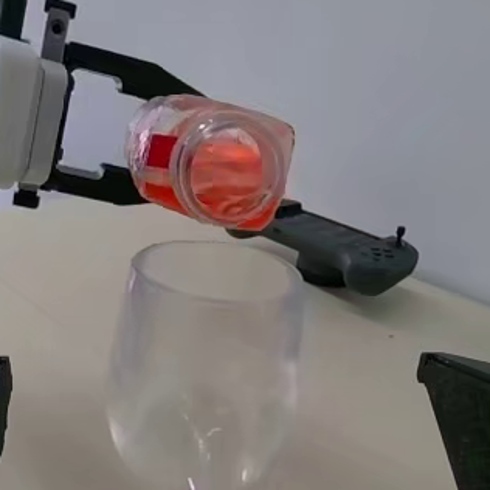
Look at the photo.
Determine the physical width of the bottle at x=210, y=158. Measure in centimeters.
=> Probably around 4.4 cm.
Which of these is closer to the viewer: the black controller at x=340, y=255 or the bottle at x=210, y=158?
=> Should be the bottle.
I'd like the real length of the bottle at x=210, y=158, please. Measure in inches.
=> I'd put the bottle at x=210, y=158 at 2.7 in.
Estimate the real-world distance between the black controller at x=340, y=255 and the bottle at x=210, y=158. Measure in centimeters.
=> 39.2 cm or so.
